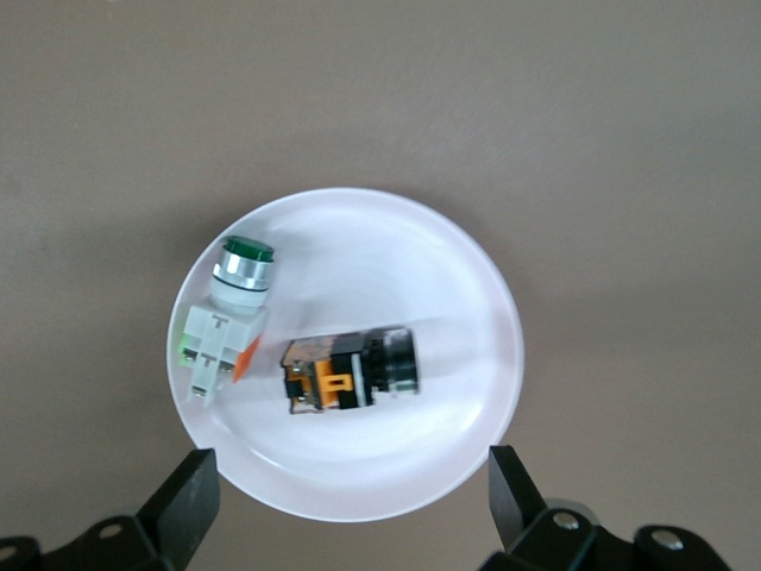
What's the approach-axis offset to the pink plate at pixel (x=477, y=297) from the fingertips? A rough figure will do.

Something like 4 inches.

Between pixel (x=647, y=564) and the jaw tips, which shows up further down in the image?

In the image, pixel (x=647, y=564) appears further down.

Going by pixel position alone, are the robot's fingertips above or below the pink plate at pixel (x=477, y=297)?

In the picture, the robot's fingertips are below the pink plate at pixel (x=477, y=297).

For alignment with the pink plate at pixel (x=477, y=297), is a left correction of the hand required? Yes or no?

no

